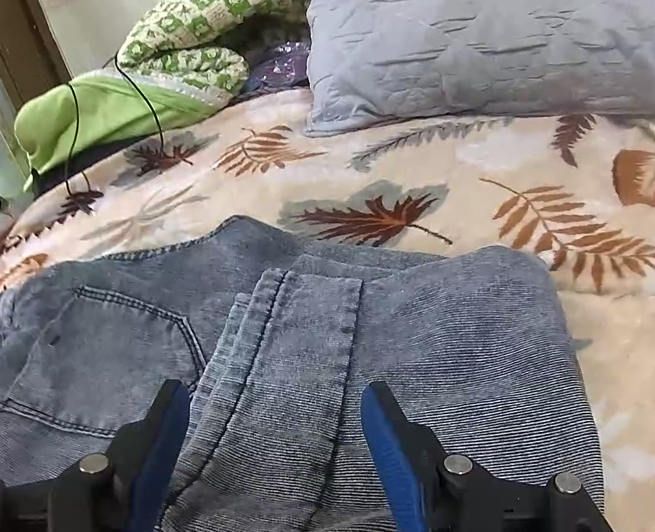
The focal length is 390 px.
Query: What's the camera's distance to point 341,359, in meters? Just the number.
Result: 0.193
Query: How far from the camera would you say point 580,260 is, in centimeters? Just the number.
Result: 23.4
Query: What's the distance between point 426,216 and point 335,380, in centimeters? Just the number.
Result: 17.8
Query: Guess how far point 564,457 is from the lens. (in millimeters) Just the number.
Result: 128
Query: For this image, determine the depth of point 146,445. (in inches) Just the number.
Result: 3.0
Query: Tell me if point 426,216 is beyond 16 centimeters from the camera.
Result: yes
